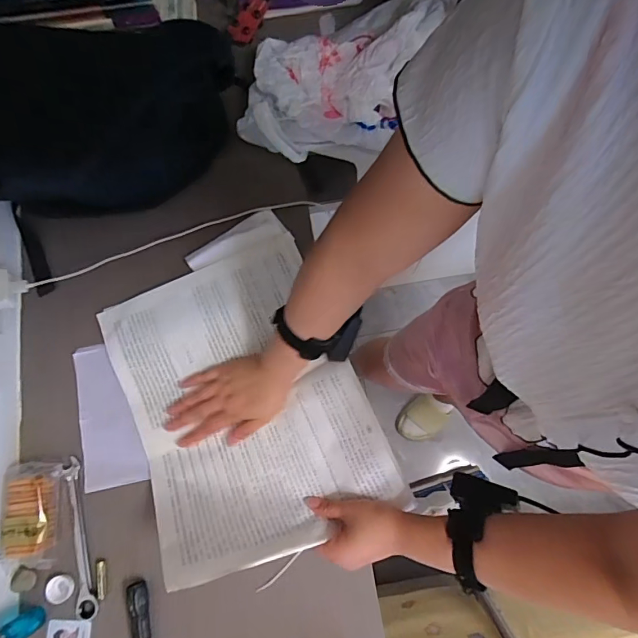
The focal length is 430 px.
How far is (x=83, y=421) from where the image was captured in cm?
59.1

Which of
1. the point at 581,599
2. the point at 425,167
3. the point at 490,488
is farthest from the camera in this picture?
the point at 490,488

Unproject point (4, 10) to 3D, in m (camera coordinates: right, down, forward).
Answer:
(-0.406, -0.399, 0.555)

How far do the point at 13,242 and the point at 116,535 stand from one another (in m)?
0.452

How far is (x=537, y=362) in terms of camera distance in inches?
11.96

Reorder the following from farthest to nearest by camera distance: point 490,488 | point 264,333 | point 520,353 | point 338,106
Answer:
point 338,106 → point 264,333 → point 490,488 → point 520,353

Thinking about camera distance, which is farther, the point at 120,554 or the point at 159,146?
the point at 159,146

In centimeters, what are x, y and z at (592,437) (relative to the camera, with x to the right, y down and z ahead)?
(17.1, 7.4, 26.8)

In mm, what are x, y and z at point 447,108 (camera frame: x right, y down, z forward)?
(74, -122, 249)

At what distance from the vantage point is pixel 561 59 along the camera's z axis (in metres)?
0.188

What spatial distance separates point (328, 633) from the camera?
61.6cm

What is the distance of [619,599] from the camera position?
1.118 feet

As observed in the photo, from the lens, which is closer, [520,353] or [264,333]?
[520,353]

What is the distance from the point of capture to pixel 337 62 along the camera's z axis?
696mm

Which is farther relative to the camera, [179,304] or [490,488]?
[179,304]

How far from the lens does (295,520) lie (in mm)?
525

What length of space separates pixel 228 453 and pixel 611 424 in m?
0.456

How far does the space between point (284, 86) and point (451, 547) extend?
2.177ft

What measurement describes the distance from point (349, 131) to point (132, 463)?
1.876ft

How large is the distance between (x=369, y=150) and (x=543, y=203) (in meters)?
0.480

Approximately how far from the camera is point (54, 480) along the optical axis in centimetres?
57.1

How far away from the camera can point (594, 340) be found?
0.253 m

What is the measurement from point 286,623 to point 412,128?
669 mm
